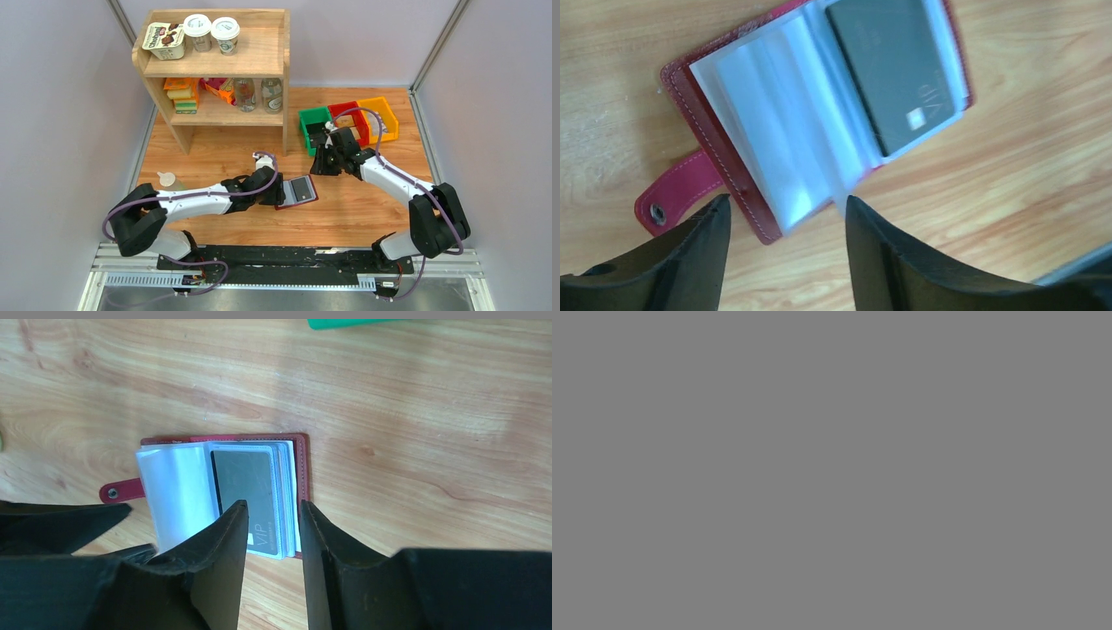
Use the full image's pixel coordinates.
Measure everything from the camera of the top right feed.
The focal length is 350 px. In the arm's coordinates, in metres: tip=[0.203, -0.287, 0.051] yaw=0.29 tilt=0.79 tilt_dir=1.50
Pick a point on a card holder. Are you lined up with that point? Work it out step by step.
Card holder: at (765, 124)
Going straight down, the gripper lands at: (768, 187)
Gap right in the image ≈ -0.002 m
Gap up in the image ≈ 0.032 m
Image right, in the arm's axes = (cos(yaw), sin(yaw)) = (cos(0.29), sin(0.29)) = (0.958, 0.286)
Image up, in the arm's axes = (-sin(yaw), cos(yaw)) = (-0.286, 0.958)
Move = gap right × image right + gap up × image up = -0.002 × (0.958, 0.286) + 0.032 × (-0.286, 0.958) = (-0.011, 0.030) m
New position = tip + move = (0.203, -0.287) + (-0.011, 0.030) = (0.192, -0.257) m
Distance to move = √((-0.011)² + 0.030²) = 0.032 m
Lined up (within 0.02 m)? 0.032 ≥ 0.02, so no
